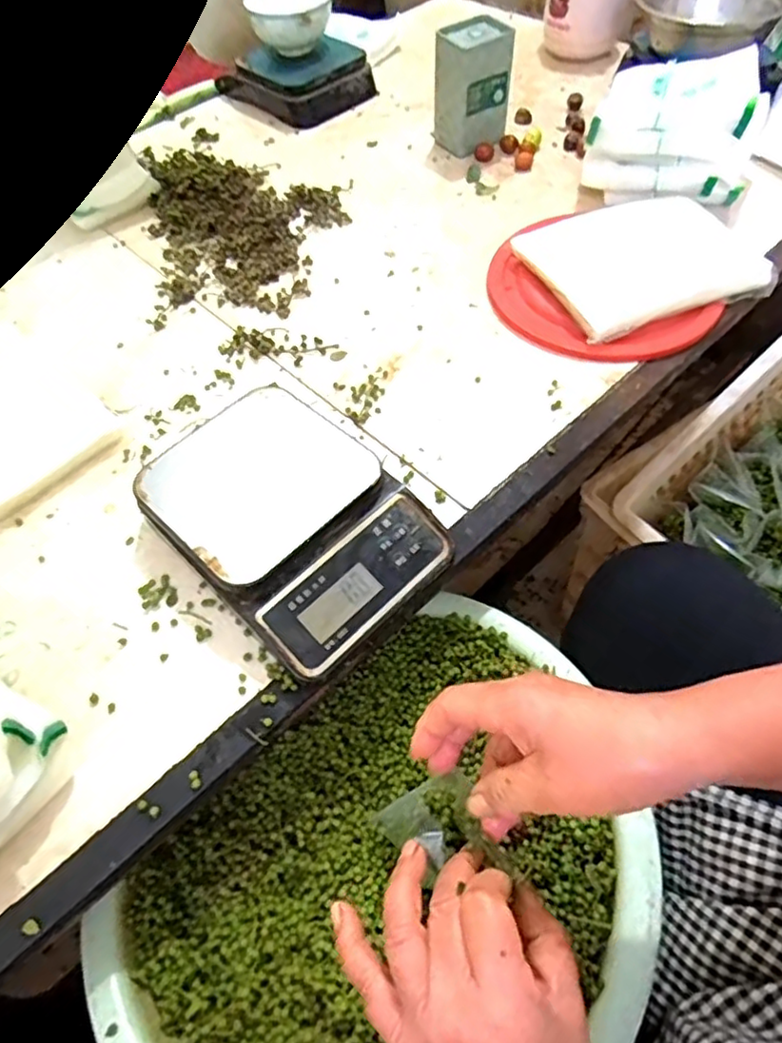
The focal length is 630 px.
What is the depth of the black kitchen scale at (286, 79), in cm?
91.9
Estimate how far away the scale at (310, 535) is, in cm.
47.5
